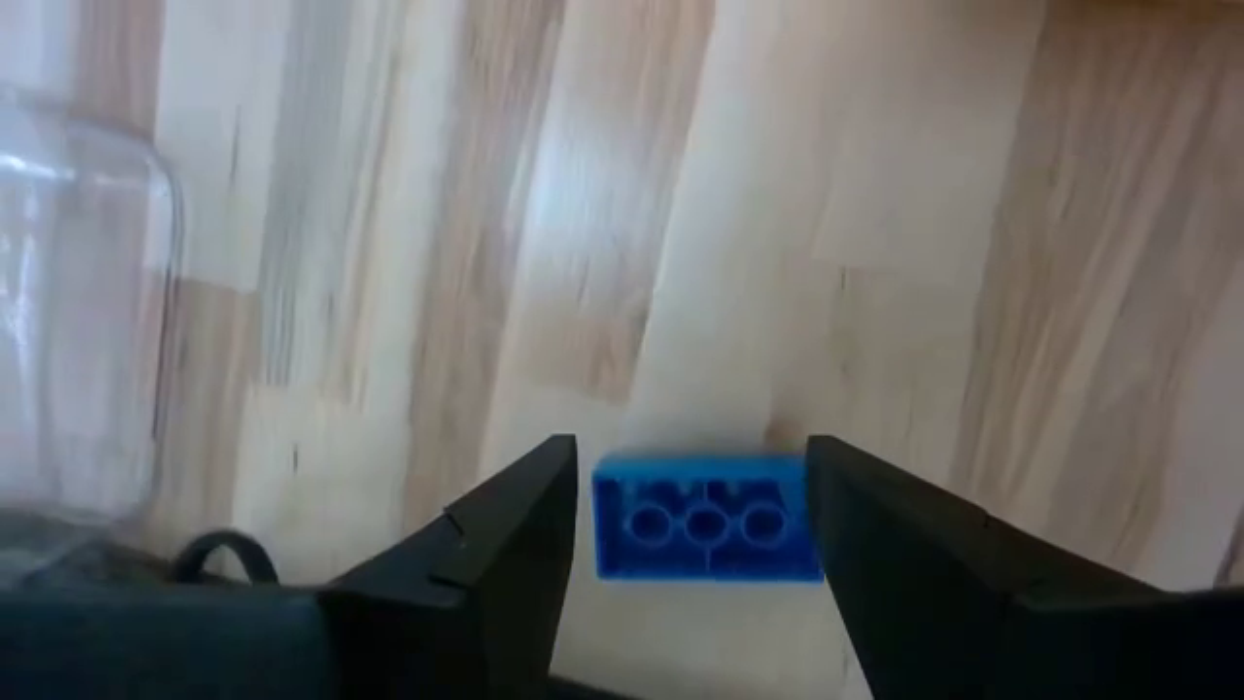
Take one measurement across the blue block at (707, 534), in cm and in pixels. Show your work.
Physical span ≈ 3.5 cm
Edges: (707, 457), (707, 580)
Span in the image = 580 − 457 = 123 px
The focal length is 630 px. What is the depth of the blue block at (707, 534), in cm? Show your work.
Distance = focal length × physical span / span in the image = 630 × 3.5 / 123 = 17.9 cm
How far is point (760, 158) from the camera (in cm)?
17.9
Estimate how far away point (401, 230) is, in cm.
19.6
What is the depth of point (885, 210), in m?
0.18
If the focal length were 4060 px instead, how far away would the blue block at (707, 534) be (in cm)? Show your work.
Distance = focal length × physical span / span in the image = 4060 × 3.5 / 123 = 115.5 cm
